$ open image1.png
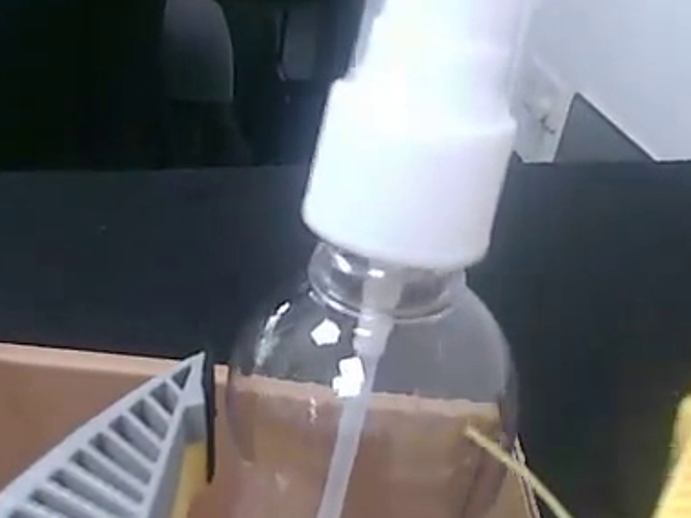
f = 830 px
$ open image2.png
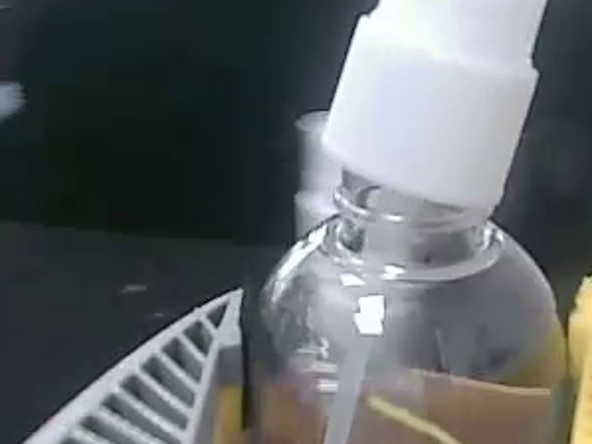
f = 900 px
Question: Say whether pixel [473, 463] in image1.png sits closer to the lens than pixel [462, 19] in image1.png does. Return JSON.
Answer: {"answer": false}

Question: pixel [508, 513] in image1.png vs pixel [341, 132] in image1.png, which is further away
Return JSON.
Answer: {"answer": "pixel [508, 513] in image1.png"}

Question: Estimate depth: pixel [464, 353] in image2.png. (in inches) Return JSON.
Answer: {"answer_in": 4.3}

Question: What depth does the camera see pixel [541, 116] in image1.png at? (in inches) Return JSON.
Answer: {"answer_in": 62.8}

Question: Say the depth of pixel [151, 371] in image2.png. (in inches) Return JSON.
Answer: {"answer_in": 4.4}

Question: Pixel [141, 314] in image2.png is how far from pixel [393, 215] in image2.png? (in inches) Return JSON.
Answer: {"answer_in": 13.4}

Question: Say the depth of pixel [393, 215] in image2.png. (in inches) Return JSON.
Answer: {"answer_in": 4.4}

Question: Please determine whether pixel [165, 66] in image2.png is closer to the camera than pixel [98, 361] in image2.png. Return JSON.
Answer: {"answer": false}

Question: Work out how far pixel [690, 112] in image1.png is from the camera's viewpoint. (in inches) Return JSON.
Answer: {"answer_in": 44.9}

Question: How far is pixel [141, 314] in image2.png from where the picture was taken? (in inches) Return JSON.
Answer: {"answer_in": 17.2}

